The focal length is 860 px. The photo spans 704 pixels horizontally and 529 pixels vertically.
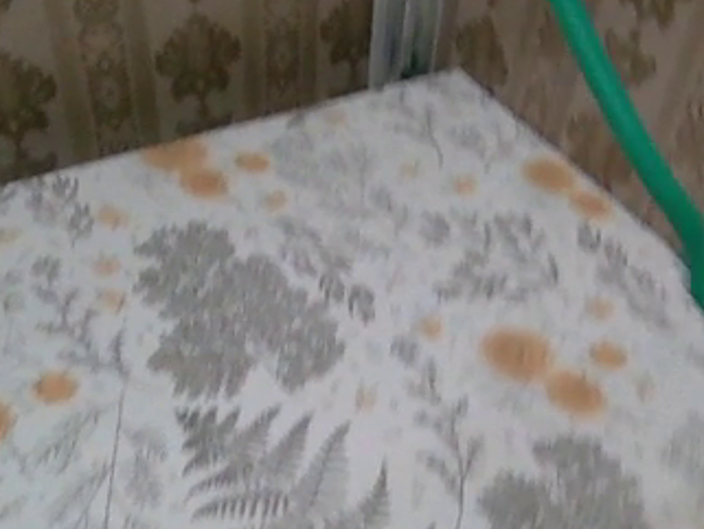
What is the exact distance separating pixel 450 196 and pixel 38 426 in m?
0.30

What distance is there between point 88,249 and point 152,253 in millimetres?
38

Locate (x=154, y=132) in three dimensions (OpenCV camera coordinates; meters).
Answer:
(-0.155, -0.103, 0.697)

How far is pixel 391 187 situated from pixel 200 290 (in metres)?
0.16

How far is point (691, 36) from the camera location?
50.8cm

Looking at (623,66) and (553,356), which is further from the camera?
(623,66)

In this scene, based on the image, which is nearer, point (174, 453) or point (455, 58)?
point (174, 453)

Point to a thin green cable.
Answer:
(637, 143)

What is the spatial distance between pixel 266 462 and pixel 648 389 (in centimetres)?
21.8

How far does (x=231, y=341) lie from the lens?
0.48 m

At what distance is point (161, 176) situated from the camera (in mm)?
593

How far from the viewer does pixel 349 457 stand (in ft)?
1.41

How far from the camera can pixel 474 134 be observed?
653 millimetres

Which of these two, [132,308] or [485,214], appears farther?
[485,214]

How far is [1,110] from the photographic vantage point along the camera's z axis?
24.52 inches

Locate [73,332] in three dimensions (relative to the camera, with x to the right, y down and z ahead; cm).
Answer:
(-15.3, 3.8, 48.5)

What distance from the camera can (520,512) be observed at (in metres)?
0.41

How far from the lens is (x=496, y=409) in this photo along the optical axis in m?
0.46
